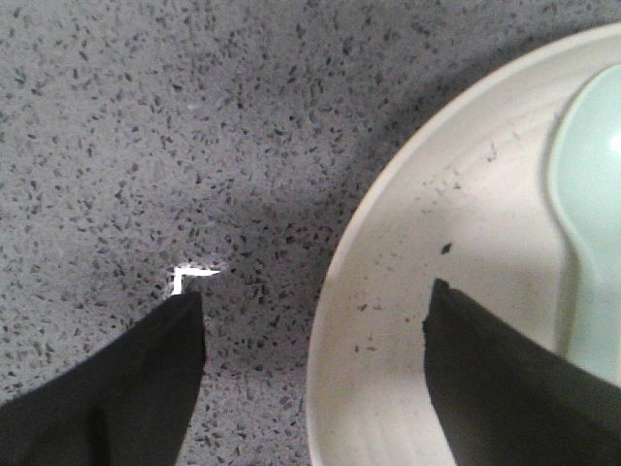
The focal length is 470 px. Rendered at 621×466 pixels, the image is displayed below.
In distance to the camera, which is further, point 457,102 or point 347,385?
point 347,385

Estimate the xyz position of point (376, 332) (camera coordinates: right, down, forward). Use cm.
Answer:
(2.1, 3.9, 15.3)

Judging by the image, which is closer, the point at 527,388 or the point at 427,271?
the point at 527,388

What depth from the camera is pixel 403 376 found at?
0.152m

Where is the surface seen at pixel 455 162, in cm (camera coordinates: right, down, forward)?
(4.3, -1.4, 14.1)

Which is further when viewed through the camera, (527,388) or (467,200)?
(467,200)

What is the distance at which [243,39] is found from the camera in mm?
152

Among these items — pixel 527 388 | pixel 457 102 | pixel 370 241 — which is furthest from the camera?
pixel 370 241

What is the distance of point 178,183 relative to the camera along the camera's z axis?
15.4cm

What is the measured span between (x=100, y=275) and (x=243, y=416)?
0.066 meters

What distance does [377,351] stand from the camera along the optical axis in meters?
0.153

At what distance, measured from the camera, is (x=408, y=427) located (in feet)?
0.493

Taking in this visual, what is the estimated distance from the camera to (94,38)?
15.4 cm

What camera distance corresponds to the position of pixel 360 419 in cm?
14.6

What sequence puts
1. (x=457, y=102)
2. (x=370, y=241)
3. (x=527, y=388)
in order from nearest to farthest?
(x=527, y=388), (x=457, y=102), (x=370, y=241)

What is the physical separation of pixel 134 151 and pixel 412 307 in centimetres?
10.3

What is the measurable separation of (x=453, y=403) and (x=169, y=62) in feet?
0.417

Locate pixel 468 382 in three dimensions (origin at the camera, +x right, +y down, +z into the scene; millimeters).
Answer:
(31, 34, 95)

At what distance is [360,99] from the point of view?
0.496 feet

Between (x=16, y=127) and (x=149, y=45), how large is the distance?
0.169 ft

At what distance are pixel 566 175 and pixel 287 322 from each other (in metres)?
0.097

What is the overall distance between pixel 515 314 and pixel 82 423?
0.129 meters

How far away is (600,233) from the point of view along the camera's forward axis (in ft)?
0.476
